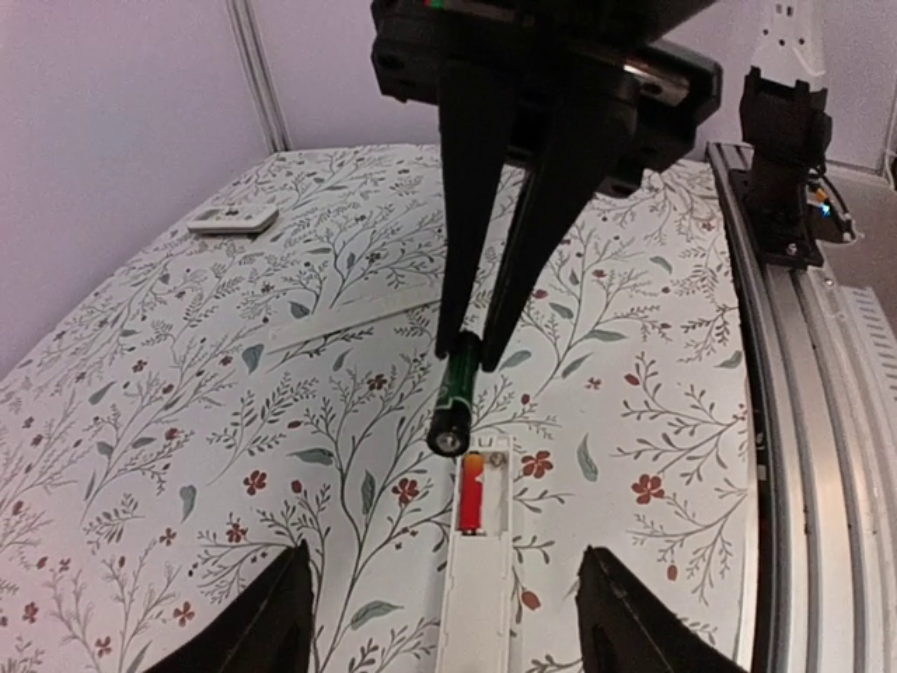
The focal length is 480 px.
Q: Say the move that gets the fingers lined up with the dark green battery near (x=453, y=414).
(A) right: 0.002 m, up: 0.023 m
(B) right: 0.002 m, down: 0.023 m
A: (A) right: 0.002 m, up: 0.023 m
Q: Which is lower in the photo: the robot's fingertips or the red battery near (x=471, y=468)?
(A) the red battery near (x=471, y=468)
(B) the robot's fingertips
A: (B) the robot's fingertips
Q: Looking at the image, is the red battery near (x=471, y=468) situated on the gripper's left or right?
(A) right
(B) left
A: (A) right
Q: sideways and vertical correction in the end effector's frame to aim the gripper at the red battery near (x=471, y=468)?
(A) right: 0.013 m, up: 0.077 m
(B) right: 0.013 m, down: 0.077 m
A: (B) right: 0.013 m, down: 0.077 m
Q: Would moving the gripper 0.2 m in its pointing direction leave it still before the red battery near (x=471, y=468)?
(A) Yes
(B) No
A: (B) No
